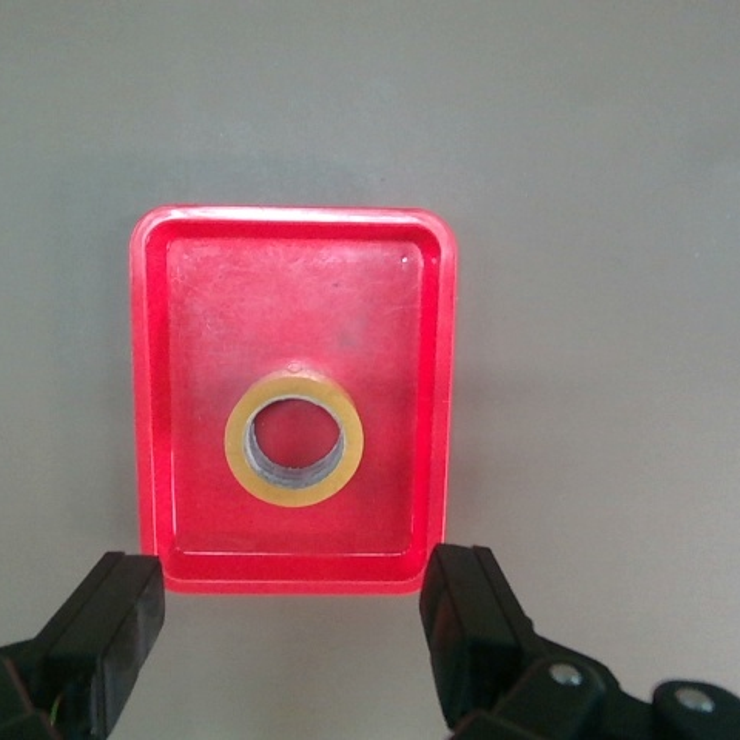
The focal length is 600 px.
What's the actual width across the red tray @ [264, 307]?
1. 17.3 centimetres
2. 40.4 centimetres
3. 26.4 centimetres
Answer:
3
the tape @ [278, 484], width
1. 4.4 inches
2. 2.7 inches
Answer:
1
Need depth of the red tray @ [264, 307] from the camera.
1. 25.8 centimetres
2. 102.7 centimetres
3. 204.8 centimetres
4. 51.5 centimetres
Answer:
4
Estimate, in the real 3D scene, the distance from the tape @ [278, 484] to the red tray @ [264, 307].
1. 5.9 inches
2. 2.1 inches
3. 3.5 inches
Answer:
1
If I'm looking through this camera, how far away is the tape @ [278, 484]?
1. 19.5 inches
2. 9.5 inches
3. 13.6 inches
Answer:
1
